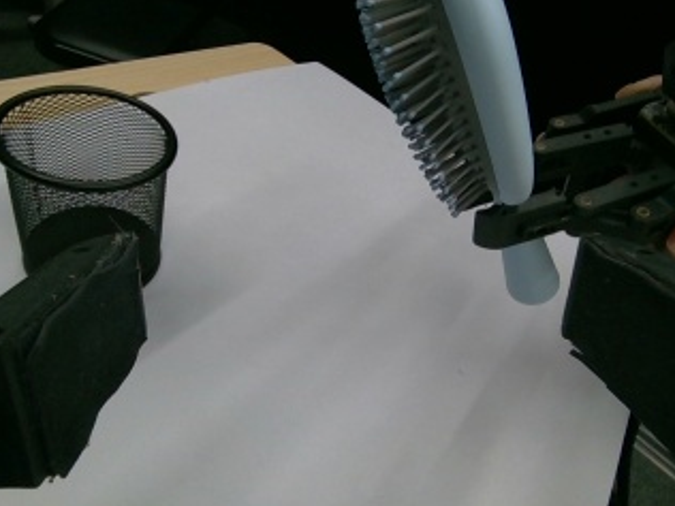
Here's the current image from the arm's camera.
[INFO] the spot at (556, 255) farther than the spot at (599, 334) by (cm): 40.1
[INFO] measured depth of the spot at (54, 368) (cm): 6.5
[INFO] the spot at (556, 255) to the spot at (218, 99) dist (cm): 38.9
[INFO] farther from lens, the spot at (257, 385) or the spot at (218, 99): spot at (218, 99)
[INFO] the spot at (524, 353) z distance from camera (cm): 37.6
